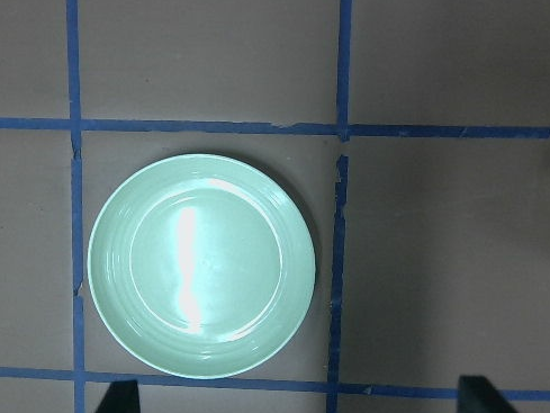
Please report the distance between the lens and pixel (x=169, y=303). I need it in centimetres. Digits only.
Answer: 48.8
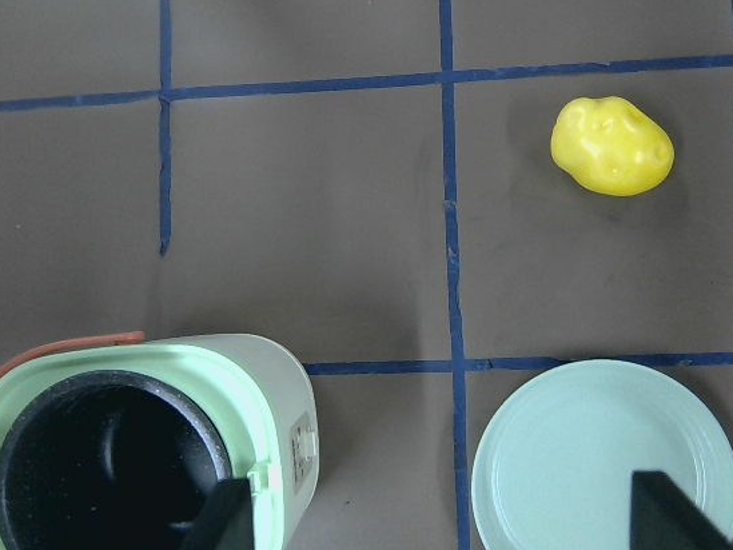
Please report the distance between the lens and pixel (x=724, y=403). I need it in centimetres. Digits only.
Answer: 48.4
